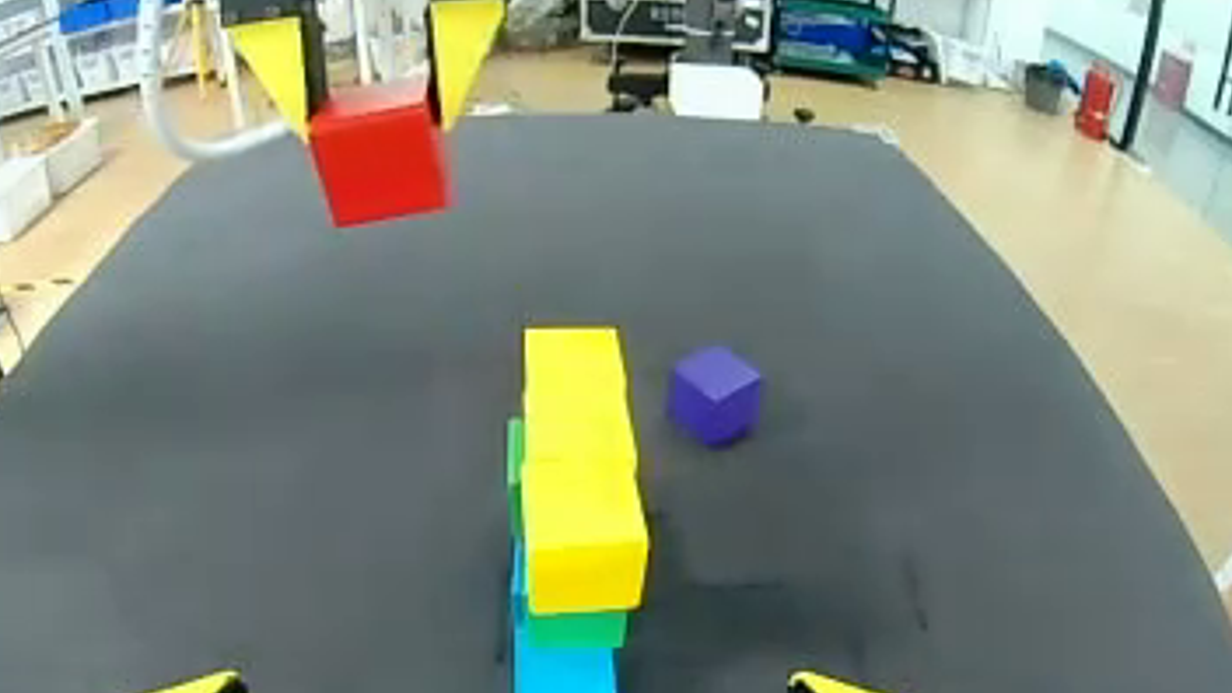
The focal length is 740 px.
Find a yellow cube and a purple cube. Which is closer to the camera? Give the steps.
Yellow cube: pixel (579, 505), depth ≈ 18.9 cm
Purple cube: pixel (712, 383), depth ≈ 32.0 cm
Depths: 18.9 < 32.0
Closer to the camera: yellow cube
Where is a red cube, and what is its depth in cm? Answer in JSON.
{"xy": [376, 145], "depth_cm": 17.4}
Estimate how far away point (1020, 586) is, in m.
0.26
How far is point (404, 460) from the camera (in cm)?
32.7
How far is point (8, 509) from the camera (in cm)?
30.0
